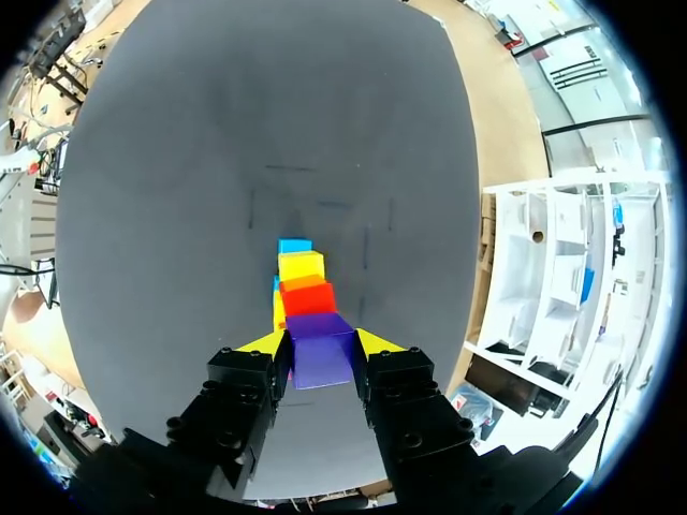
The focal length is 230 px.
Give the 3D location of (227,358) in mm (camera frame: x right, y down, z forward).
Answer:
(-36, 38, 68)

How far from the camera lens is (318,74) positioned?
0.226m

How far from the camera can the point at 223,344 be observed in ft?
0.730

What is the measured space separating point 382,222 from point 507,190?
1.357 m

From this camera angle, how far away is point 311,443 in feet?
0.864

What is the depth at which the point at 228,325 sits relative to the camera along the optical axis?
0.732 ft

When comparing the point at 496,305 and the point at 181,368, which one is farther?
the point at 496,305

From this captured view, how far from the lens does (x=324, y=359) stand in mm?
96

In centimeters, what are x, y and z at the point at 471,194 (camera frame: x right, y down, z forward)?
(22.7, -8.9, 30.4)

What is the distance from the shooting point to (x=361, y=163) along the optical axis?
0.251m

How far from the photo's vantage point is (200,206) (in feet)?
0.681

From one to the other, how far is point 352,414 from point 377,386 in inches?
11.46

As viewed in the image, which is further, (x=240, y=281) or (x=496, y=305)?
(x=496, y=305)

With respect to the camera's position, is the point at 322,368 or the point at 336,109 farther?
the point at 336,109

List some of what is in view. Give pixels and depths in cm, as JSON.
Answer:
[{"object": "purple cube", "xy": [320, 348], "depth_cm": 9.5}, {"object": "red cubes", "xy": [308, 297], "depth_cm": 12.5}]

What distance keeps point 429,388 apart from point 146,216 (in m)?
0.282

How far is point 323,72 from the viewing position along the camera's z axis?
22.8 cm

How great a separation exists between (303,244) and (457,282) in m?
0.246
